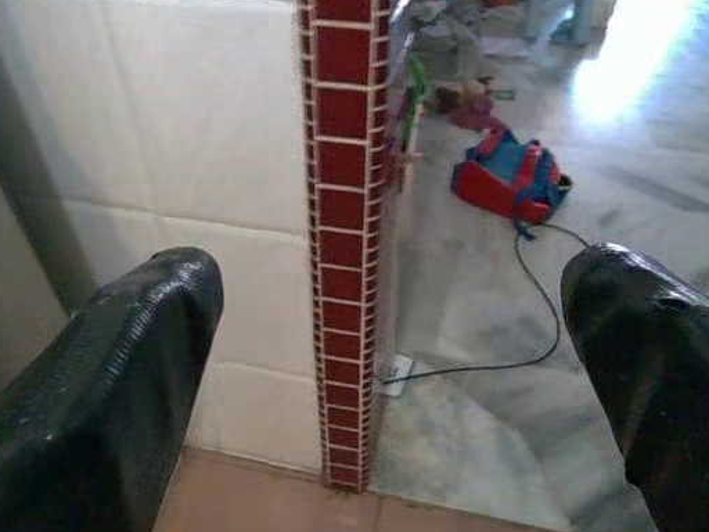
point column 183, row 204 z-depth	57.2cm
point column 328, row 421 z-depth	77.7cm
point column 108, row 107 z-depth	51.4cm
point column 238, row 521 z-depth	84.9cm
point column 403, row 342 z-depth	107.7cm
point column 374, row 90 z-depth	43.5cm
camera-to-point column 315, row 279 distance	58.7cm
